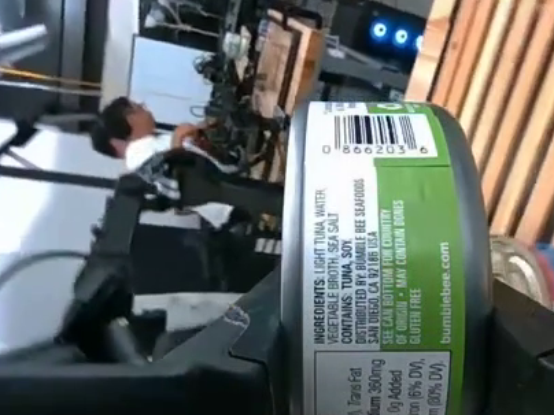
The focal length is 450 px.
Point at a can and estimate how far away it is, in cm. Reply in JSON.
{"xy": [386, 267], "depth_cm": 7.6}
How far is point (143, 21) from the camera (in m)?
4.210
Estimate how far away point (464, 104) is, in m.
0.391
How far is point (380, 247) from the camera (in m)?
0.077
